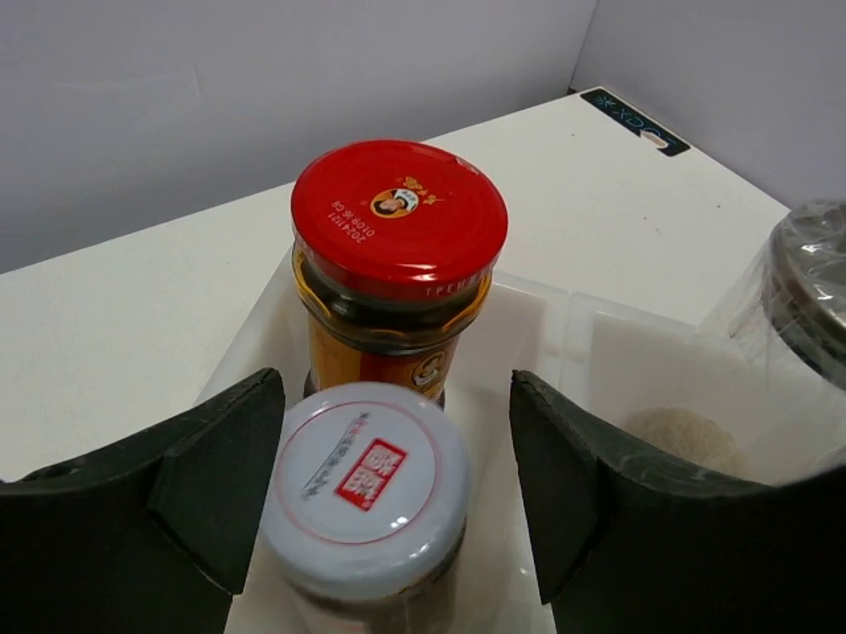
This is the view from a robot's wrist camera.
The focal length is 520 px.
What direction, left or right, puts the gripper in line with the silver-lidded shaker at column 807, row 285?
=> right
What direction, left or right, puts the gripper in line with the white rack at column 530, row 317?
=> right
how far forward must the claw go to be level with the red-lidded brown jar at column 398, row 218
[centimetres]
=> roughly 3.2 cm
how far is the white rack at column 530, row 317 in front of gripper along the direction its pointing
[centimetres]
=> roughly 5.8 cm
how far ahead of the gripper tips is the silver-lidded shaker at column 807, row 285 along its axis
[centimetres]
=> roughly 0.7 cm
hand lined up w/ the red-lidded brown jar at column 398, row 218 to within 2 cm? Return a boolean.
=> false
